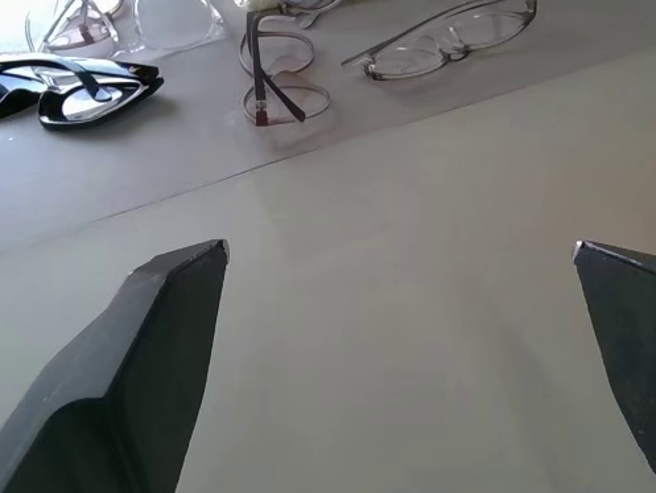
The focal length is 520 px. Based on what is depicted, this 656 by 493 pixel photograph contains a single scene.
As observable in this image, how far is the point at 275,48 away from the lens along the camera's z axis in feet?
0.960

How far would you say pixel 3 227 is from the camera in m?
0.216

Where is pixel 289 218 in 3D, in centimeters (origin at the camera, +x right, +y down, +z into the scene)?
(-1.5, -1.1, 20.3)

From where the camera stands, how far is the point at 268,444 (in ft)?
0.426

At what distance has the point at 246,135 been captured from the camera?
24.3 cm

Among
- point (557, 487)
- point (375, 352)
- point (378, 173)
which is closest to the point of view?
point (557, 487)

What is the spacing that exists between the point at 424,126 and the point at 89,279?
152 mm

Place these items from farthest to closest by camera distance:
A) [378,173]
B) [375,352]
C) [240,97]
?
1. [240,97]
2. [378,173]
3. [375,352]

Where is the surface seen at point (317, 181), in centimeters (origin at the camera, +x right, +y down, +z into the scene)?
(-0.4, -2.7, 21.6)

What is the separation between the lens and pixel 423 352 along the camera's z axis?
0.156 meters

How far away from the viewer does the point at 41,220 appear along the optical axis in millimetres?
218

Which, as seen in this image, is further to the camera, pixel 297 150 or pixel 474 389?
pixel 297 150

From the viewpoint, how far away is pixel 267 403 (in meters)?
0.141

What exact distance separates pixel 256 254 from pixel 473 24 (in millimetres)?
192

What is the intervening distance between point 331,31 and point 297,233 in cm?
16.3

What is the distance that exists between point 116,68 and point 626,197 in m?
0.256

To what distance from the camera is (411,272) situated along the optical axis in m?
0.178

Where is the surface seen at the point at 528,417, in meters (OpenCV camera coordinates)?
(0.054, 0.046, 0.138)

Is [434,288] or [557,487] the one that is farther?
[434,288]

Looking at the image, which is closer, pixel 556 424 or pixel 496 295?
pixel 556 424

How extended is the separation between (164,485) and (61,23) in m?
0.343

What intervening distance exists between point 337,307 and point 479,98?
5.30 inches

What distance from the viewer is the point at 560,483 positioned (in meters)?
0.125
